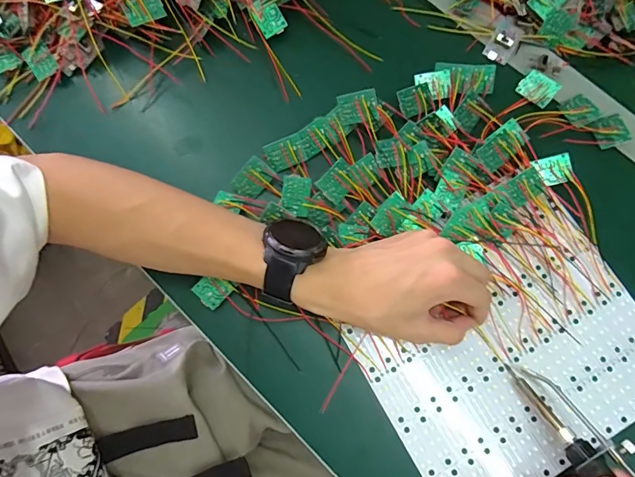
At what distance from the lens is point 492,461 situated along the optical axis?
33.7 cm

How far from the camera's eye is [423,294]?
11.58 inches

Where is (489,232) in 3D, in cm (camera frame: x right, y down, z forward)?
(15.2, -0.6, 36.6)

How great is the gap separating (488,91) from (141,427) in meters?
0.48

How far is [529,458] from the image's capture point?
0.34m

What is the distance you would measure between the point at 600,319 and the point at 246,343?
12.22 inches

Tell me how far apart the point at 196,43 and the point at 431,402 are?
0.40 metres

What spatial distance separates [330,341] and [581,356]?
21.5 cm

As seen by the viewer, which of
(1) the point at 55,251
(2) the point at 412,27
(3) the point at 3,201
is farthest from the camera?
(1) the point at 55,251

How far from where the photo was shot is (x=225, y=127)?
0.41 m

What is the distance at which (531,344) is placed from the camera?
1.176 ft

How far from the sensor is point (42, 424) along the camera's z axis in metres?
0.37

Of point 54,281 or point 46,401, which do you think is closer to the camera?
point 46,401

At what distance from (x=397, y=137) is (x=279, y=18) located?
173 mm

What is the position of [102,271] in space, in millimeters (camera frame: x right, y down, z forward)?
(-565, 87, 1107)

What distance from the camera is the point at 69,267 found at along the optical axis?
1.11 meters

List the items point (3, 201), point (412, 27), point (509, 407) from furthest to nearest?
point (412, 27) → point (509, 407) → point (3, 201)

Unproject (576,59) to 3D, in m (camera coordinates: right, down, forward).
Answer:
(0.273, -0.189, 0.435)

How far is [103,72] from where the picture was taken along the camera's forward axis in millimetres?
434

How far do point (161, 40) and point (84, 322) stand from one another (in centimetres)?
92.6

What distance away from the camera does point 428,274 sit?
0.29 metres

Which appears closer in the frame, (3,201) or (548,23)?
(3,201)
